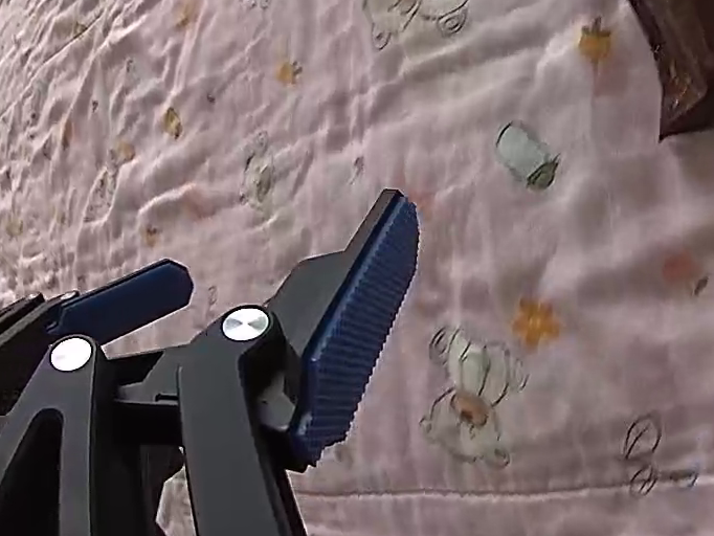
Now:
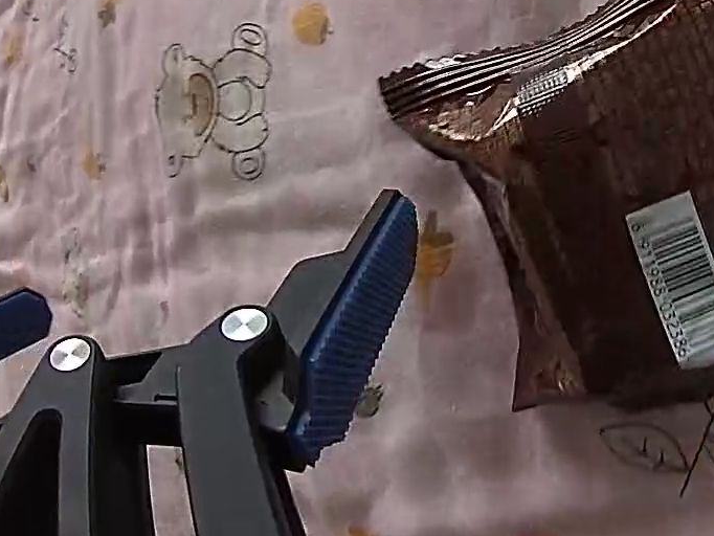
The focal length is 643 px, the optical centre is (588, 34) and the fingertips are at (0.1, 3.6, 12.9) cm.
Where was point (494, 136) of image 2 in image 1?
out of view
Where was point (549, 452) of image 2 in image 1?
[684, 179]
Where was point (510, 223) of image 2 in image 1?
[653, 2]
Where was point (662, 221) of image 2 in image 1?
out of view
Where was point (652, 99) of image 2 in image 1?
out of view
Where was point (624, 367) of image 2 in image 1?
out of view
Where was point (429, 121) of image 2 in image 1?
out of view
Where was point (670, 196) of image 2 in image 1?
out of view
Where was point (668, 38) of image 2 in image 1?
out of view
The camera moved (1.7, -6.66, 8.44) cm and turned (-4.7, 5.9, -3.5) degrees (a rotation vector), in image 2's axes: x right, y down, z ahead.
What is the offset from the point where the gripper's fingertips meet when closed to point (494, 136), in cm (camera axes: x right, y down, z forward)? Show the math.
Match in image 1: out of view, so can't triangulate
Depth by eye ≈ 12.1 cm
Right of the camera = (x - centre x) * depth / focal length = (494 - 588) * 12.1 / 643 = -1.8 cm
Down from the camera = (y - centre y) * depth / focal length = (136 - 34) * 12.1 / 643 = 1.9 cm
From the fingertips = (right, down, depth) - fingertips = (-1.8, 1.9, 12.1) - (0.1, 3.6, 12.9) = (-1.9, -1.7, -0.8) cm
Between the fingers? no
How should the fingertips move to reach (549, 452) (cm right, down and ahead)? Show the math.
Match in image 1: (684, 179)
Lens distortion: too large to triangulate
Depth by eye ≈ 12.8 cm
Right of the camera ≈ -0.9 cm
Down from the camera ≈ 9.8 cm
From the fingertips = (right, down, depth) - fingertips = (-0.9, 9.8, 12.8) - (0.1, 3.6, 12.9) = (-1.0, 6.2, -0.1) cm
Between the fingers? no
